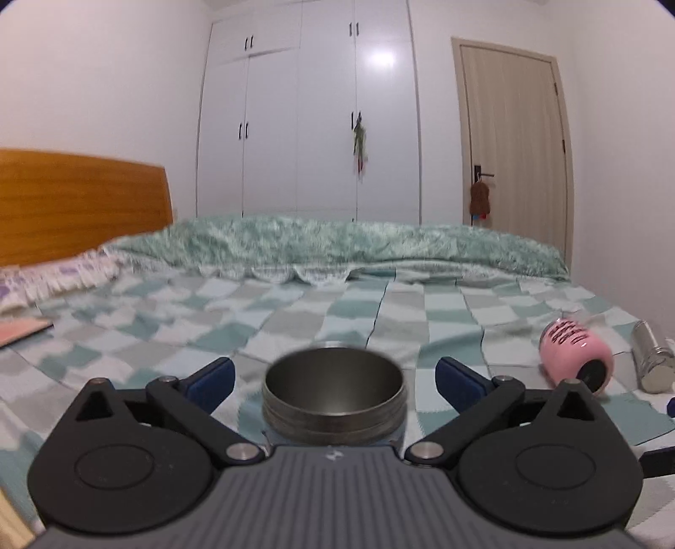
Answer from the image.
how far is it the spot at (298,52) to the spot at (195,125)
(a) 0.11 metres
(b) 0.23 metres
(c) 0.48 metres
(d) 1.01 metres

(d) 1.01 metres

Tell me the distance from the camera to the spot at (317,216).
(a) 0.82 metres
(b) 1.34 metres
(c) 2.19 metres

(c) 2.19 metres

distance from camera to the spot at (468,134)?
(a) 5.30 metres
(b) 1.90 metres
(c) 3.17 metres
(d) 1.14 metres

(b) 1.90 metres

